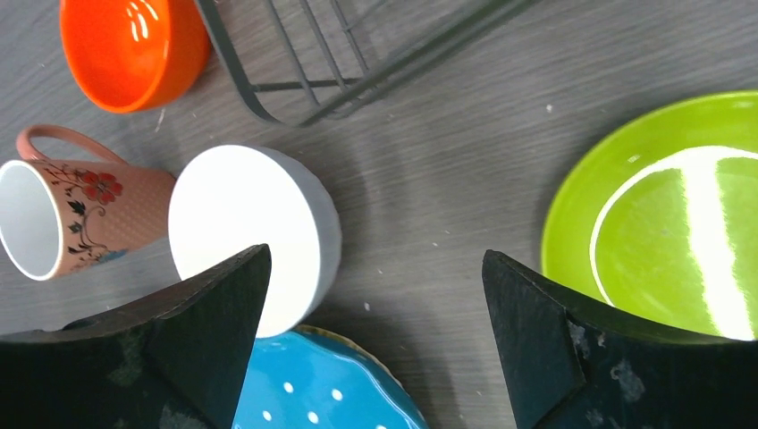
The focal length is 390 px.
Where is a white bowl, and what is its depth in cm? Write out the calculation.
Pixel: (251, 200)
Edge pixels: (180, 174), (328, 288)
Apparent span = √((328 - 180)² + (288 - 174)²) = 187 px
Real span ≈ 11.7 cm
Distance from the camera = focal length · real span / apparent span = 390 · 11.7 / 187 = 24.4 cm
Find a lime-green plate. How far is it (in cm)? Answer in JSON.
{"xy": [651, 236], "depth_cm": 19.5}
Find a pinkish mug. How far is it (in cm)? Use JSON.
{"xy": [85, 209], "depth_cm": 25.0}
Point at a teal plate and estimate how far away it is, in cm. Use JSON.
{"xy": [316, 384], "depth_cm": 26.1}
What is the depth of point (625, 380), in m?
0.064
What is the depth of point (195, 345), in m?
0.093
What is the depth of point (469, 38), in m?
0.220
